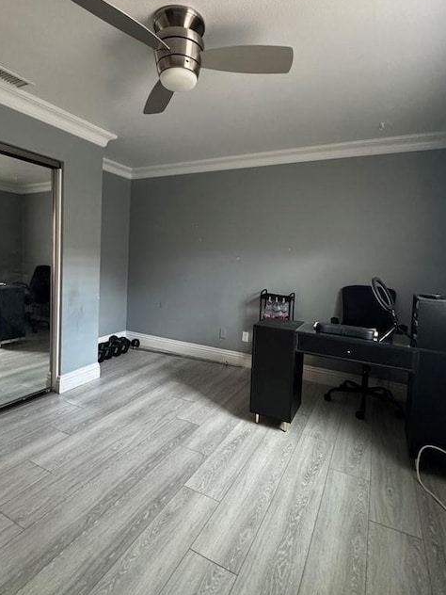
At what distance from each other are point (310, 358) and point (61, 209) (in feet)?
10.1

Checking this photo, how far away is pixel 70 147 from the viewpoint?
2.71 metres

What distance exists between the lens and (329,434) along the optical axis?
257 cm

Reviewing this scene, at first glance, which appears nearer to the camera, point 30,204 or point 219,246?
point 30,204

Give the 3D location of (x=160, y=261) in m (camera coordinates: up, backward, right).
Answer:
(0.55, -4.31, -0.92)

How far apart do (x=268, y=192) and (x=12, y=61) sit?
2690 millimetres

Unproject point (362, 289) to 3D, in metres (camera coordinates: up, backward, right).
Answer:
(0.11, -3.18, 1.41)

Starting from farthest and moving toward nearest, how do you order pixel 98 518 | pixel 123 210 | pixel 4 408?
pixel 123 210 → pixel 4 408 → pixel 98 518

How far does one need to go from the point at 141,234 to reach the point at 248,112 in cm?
249

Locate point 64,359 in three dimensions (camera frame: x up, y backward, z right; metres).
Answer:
(-0.59, -2.98, -1.58)

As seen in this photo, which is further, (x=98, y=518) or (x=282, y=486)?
(x=282, y=486)

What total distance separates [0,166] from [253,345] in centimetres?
261

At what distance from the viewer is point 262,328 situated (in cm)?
252

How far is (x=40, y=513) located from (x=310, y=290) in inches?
118

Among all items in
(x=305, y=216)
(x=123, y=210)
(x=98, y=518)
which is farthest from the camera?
(x=123, y=210)

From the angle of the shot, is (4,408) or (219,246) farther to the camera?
(219,246)

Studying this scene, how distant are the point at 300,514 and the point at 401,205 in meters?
2.85

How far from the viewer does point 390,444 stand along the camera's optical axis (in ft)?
8.15

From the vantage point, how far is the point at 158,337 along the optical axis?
14.6ft

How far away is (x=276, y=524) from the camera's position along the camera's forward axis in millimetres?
1709

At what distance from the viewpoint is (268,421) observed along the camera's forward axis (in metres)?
2.72

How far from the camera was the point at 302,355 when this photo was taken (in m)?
2.73

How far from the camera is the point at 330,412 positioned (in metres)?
2.93
